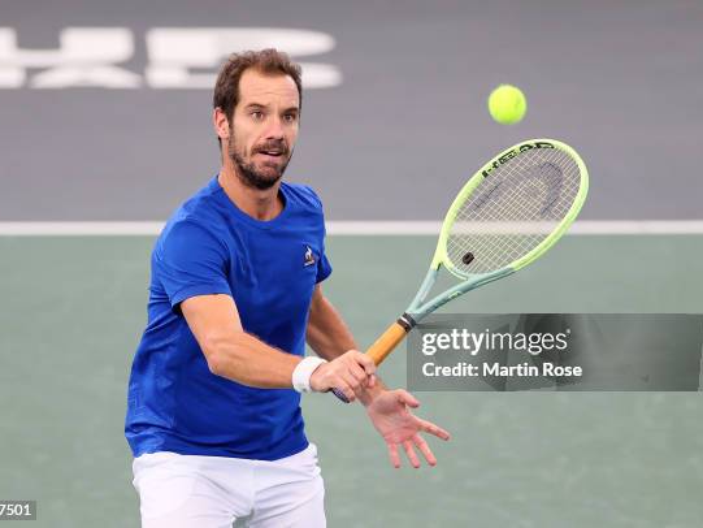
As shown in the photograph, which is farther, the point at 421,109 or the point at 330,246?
the point at 421,109

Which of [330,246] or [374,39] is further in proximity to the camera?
[374,39]

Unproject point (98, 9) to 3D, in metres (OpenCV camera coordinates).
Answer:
(-1.49, -1.50, 17.95)

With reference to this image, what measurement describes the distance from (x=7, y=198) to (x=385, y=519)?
411 centimetres

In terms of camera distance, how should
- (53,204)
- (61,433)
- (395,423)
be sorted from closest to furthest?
(395,423)
(61,433)
(53,204)

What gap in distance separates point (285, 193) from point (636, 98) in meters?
8.16

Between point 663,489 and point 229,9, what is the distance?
22.4 feet

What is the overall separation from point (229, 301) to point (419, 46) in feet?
31.9

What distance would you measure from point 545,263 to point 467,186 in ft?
13.7

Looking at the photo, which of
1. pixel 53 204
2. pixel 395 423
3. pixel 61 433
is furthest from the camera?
pixel 53 204

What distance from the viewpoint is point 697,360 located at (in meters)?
12.5

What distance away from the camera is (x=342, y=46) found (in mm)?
17250

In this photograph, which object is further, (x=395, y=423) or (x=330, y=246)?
(x=330, y=246)

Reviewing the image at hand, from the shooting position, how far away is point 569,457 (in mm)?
11927

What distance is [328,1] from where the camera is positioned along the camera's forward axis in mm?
17875

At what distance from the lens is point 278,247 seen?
8179 mm

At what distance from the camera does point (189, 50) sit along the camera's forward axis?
17.4 metres

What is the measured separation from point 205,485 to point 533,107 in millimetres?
8200

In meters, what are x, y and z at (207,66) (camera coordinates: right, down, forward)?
(-0.81, -1.11, 17.17)

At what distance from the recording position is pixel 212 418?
8.22m

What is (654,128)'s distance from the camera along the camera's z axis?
16.0 m

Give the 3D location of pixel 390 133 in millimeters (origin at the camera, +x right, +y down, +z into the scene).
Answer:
(206, -689, 16048)

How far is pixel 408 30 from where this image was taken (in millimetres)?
17486
